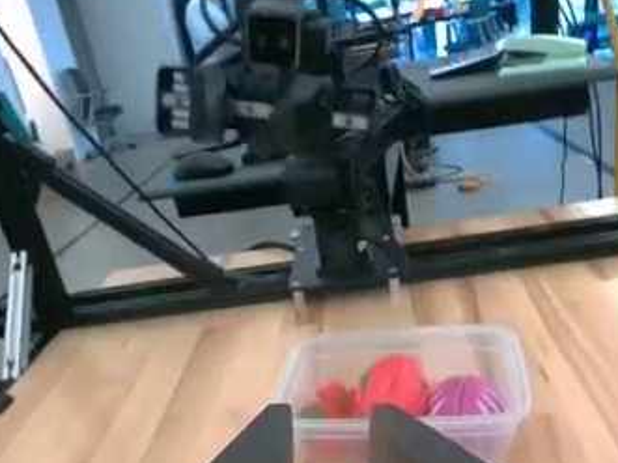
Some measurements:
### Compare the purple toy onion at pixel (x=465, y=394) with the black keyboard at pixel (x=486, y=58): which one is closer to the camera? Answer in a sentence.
Between the purple toy onion at pixel (x=465, y=394) and the black keyboard at pixel (x=486, y=58), the one more in the foreground is the purple toy onion.

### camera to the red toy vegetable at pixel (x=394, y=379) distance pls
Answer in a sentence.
The z-distance from the camera to the red toy vegetable at pixel (x=394, y=379) is 41.6cm.

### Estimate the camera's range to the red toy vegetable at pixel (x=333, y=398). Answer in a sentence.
Looking through the camera, the red toy vegetable at pixel (x=333, y=398) is about 46.5cm away.

